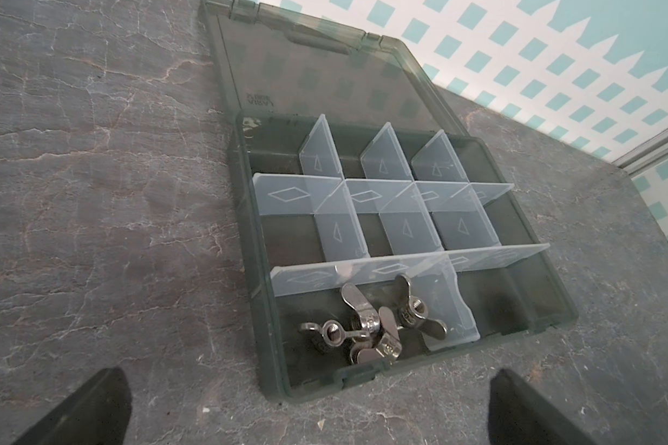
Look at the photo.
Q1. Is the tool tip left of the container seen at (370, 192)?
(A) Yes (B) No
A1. (A) Yes

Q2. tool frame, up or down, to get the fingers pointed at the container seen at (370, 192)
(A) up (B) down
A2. (B) down

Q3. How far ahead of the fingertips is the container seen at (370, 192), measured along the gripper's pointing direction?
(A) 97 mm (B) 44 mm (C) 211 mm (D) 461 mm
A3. (C) 211 mm

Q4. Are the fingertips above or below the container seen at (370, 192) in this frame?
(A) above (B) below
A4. (B) below

